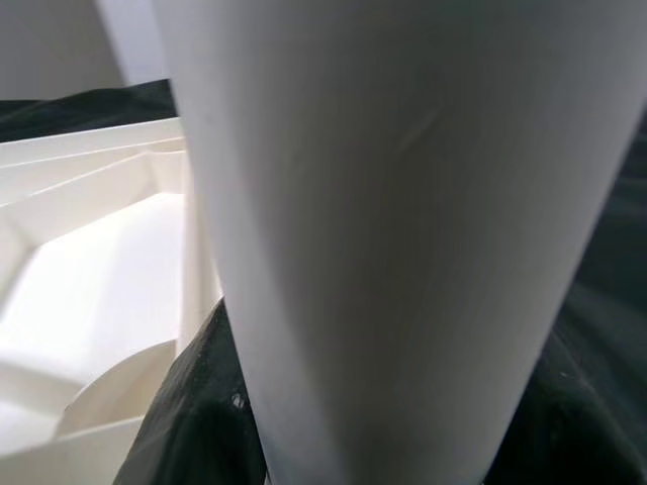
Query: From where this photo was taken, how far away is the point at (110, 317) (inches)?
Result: 8.3 in.
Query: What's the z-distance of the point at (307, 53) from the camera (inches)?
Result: 1.7 in.
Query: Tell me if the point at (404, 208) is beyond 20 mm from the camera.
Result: Yep.
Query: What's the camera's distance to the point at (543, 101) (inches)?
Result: 1.7 in.
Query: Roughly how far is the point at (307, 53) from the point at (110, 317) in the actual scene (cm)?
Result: 21.0 cm.
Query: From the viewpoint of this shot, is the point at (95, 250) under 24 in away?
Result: Yep.
